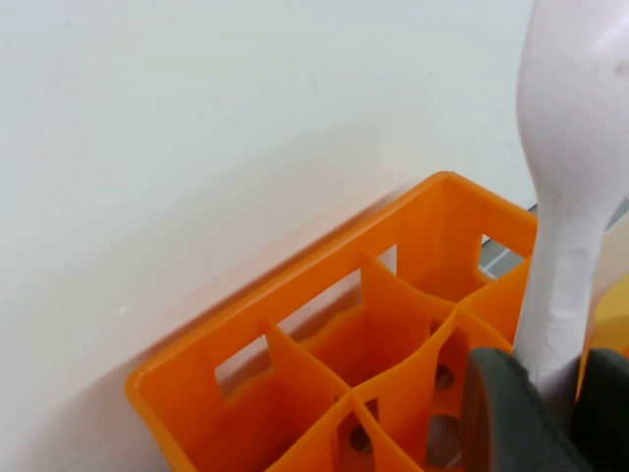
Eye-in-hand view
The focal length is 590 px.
### Quick one: depth of pixel column 41, row 113? Use a full sentence.
The distance between the camera and pixel column 41, row 113 comes out to 19.9cm.

### Give the depth of pixel column 435, row 69 relative to the camera. Use a full sentence.
Pixel column 435, row 69 sits 31.9cm from the camera.

### Along the viewing direction, how far away is the spoon @ column 570, row 147? Use a full sentence.
Relative to the camera, the spoon @ column 570, row 147 sits at a depth of 10.2cm.

### Distance of pixel column 553, row 128 from the lens? Use a full sentence.
In camera coordinates, pixel column 553, row 128 has a depth of 10.2cm.

### Give the depth of pixel column 547, row 67 relative to the camera. Use a full sentence.
Seen from the camera, pixel column 547, row 67 lies at a depth of 10.0cm.

### What's farther from the viewpoint: pixel column 124, row 224 or pixel column 383, row 221? Use a full sentence.
Seen from the camera, of pixel column 124, row 224 and pixel column 383, row 221 the further one is pixel column 383, row 221.

### Next, the distance between pixel column 553, row 128 and the spoon @ column 570, row 147. Use a full sentence.
The 3D distance between pixel column 553, row 128 and the spoon @ column 570, row 147 comes to 0.4cm.

### Where along the depth axis is pixel column 204, row 314, counting from the camera? Use a full sentence.
The depth at pixel column 204, row 314 is 29.6cm.

